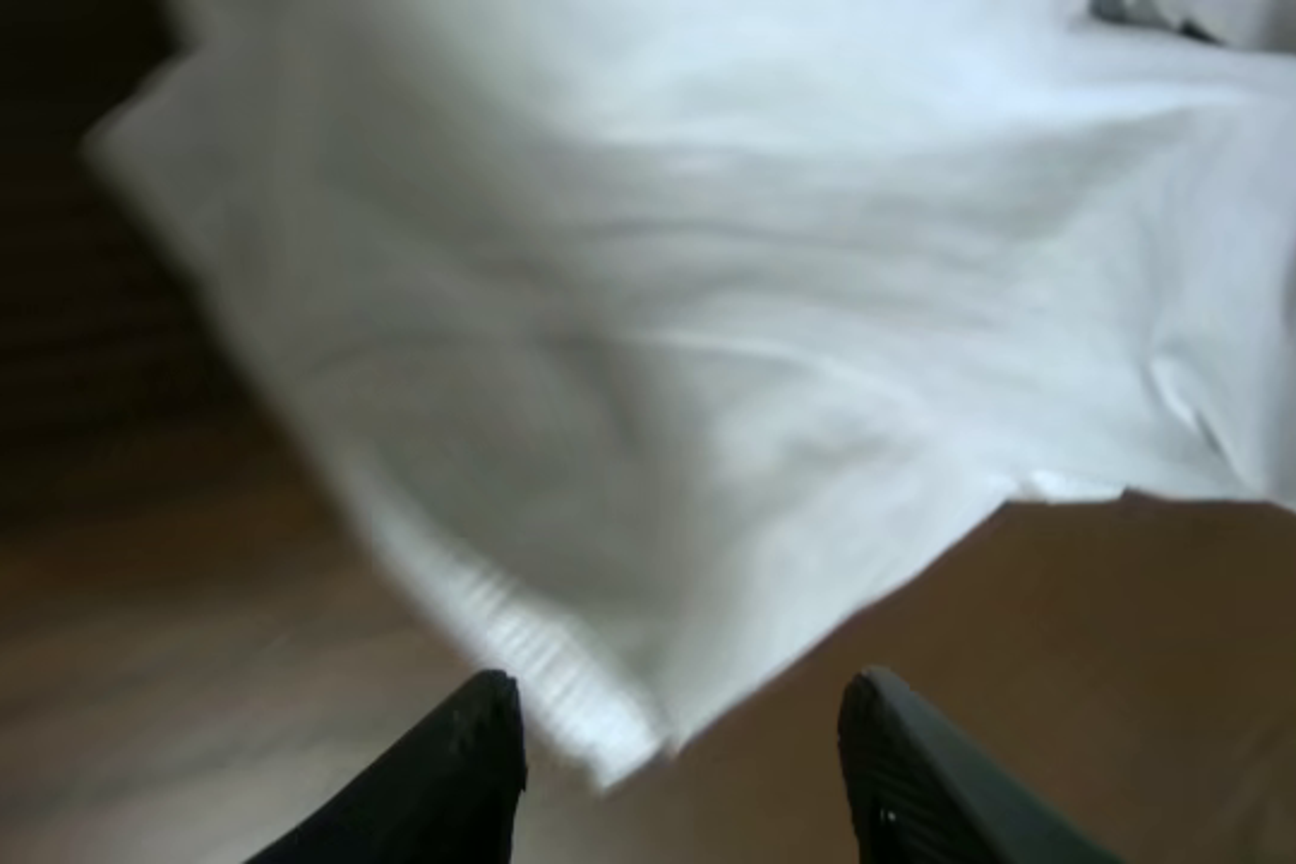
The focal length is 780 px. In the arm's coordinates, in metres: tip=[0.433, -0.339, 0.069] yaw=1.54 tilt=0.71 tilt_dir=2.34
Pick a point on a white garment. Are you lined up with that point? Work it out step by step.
White garment: pixel (709, 284)
Where the gripper would land if lowered vertically: (491, 608)
Error right in the picture ~ 0.035 m
Error up in the picture ~ 0.066 m
Picture right, in the arm's axes = (cos(yaw), sin(yaw)) = (cos(1.54), sin(1.54)) = (0.031, 1.000)
Picture up, in the arm's axes = (-sin(yaw), cos(yaw)) = (-1.000, 0.031)
Move = error right * picture right + error up * picture up = 0.035 * (0.031, 1.000) + 0.066 * (-1.000, 0.031) = (-0.065, 0.037) m
Target = tip + move = (0.433, -0.339) + (-0.065, 0.037) = (0.368, -0.302) m
Distance to move = sqrt((-0.065)**2 + 0.037**2) = 0.075 m
Lined up (within 0.02 m)? 0.075 >= 0.02, so no
